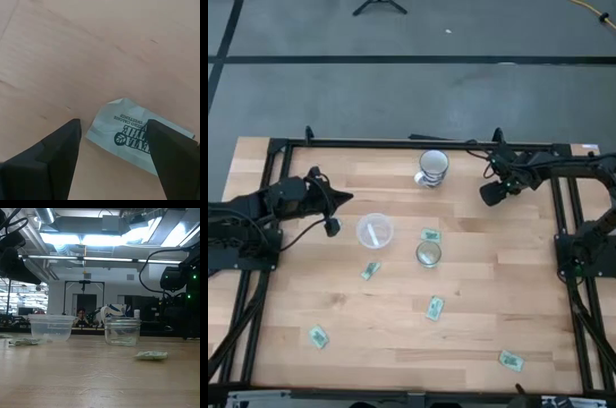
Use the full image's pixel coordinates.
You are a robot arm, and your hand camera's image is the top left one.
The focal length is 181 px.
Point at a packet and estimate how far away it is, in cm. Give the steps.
Position in the image: (140, 136)
Endpoints: (126, 160), (152, 112)
Size in pixels = √((152 - 126)² + (160 - 112)²) = 55 px
True size ≈ 3.3 cm
Depth = focal length × true size / size in pixels = 181 × 3.3 / 55 = 10.9 cm
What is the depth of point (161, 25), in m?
0.10
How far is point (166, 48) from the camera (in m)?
0.11
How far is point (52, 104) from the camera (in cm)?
10.4
